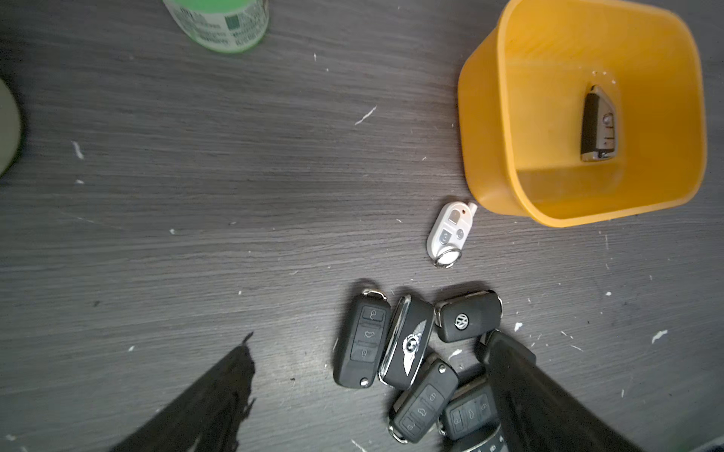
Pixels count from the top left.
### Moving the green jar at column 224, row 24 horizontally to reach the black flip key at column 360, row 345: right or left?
right

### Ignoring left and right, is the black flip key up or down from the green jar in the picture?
down

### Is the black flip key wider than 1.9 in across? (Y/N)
N

